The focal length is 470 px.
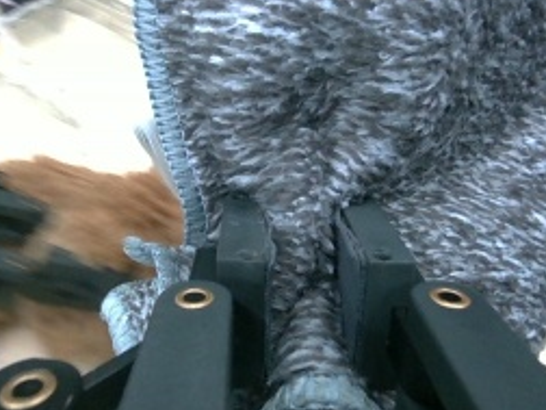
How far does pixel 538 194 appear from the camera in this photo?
106mm

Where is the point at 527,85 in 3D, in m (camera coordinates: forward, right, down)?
(0.114, 0.061, -0.029)

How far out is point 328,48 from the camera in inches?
3.49

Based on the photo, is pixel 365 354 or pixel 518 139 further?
pixel 518 139

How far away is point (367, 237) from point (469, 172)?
1.61 inches

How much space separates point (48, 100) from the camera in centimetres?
45.5

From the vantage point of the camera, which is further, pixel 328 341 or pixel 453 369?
pixel 328 341

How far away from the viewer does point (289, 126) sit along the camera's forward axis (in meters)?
0.093

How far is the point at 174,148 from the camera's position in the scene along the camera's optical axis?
0.092 m

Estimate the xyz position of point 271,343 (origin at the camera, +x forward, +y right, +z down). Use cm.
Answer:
(8.6, 0.0, 2.5)

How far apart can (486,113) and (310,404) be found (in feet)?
0.250

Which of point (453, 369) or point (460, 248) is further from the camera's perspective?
point (460, 248)

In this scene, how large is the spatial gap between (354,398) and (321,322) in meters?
0.016

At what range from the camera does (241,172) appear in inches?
3.71

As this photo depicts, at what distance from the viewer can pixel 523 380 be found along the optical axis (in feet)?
0.183

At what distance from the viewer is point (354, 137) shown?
9.5 cm
